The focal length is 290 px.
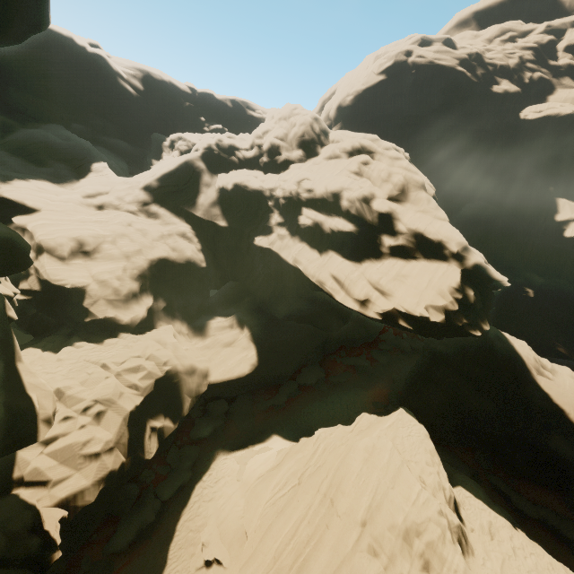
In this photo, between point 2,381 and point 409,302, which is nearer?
point 2,381

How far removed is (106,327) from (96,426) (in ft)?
24.5

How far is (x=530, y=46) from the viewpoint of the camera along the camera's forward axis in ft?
208

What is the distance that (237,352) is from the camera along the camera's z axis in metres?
25.9

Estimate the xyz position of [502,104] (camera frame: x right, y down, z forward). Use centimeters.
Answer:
(4378, -3704, 5825)

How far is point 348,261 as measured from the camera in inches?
971

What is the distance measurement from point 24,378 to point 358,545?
15.4m

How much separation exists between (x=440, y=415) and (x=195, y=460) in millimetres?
22554

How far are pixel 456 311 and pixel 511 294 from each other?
36964 mm

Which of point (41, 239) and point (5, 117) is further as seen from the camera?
point (5, 117)

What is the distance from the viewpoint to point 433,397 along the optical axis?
2844cm

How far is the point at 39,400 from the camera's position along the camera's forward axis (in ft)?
37.2

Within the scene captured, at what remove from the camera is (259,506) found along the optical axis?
56.5 ft

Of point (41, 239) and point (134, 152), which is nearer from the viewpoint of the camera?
point (41, 239)

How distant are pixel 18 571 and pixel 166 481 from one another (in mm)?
11425

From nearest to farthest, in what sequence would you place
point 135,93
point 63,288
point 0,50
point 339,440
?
1. point 339,440
2. point 63,288
3. point 0,50
4. point 135,93

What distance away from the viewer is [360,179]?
2906 centimetres

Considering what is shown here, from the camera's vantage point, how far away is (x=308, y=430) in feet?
86.3

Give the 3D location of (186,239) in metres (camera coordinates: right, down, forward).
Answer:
(-10.43, -4.96, 29.67)

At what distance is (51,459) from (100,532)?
544 centimetres

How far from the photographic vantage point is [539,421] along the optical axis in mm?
24281

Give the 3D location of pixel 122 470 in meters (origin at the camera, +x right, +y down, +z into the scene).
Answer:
(-8.82, 9.83, 15.38)

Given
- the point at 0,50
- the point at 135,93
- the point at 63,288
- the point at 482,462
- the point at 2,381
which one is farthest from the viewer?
the point at 135,93
